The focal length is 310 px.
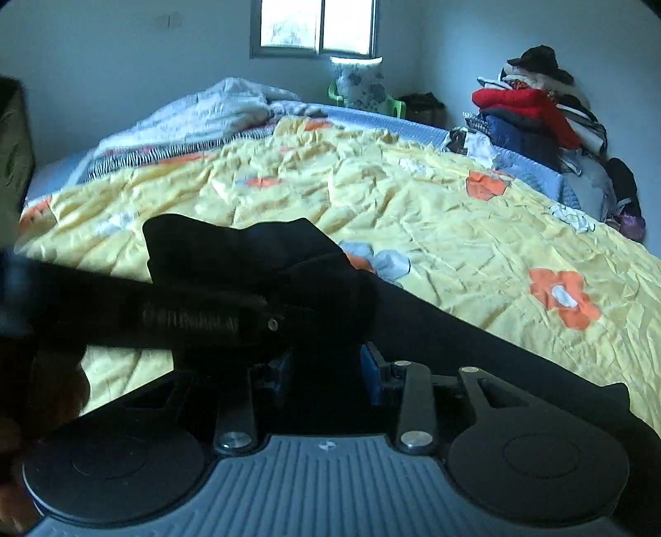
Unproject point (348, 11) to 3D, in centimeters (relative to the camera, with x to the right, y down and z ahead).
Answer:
(15.5, -217.8, 183.4)

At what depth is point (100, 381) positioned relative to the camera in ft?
0.510

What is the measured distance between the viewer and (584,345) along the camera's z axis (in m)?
0.199

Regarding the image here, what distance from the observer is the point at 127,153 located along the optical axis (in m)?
0.771

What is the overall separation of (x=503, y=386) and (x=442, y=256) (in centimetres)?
24.5

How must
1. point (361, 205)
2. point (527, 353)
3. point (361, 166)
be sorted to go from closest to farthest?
point (527, 353) < point (361, 205) < point (361, 166)

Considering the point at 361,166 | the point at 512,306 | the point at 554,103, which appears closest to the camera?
the point at 512,306

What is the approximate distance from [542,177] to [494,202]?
0.526 m

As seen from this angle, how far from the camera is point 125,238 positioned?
0.308 m

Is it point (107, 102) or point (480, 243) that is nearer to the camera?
point (480, 243)

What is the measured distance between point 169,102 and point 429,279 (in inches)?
80.73

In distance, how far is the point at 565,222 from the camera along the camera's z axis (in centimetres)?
42.2

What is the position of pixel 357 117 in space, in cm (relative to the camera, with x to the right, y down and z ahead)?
(12.5, -70.0, 122.9)

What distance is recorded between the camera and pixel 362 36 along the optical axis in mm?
2027

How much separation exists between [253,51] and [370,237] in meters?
2.119

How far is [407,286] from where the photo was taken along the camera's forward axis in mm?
255

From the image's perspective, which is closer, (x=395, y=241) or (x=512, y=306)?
(x=512, y=306)

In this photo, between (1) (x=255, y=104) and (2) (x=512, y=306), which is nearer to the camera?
(2) (x=512, y=306)

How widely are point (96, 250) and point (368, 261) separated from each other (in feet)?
1.017

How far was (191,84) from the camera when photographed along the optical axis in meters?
1.584

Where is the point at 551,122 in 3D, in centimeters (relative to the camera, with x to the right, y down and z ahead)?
(124.7, -86.6, 123.1)

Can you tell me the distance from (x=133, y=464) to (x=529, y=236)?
45.0 cm

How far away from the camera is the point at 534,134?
50.96 inches
